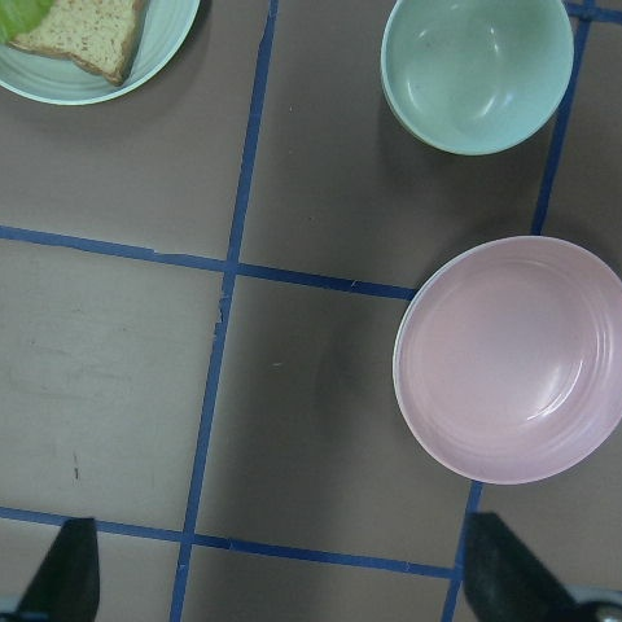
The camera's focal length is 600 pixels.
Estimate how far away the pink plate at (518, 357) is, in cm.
49.3
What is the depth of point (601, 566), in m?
0.53
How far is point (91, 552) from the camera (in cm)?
14.1
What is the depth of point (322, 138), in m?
0.48
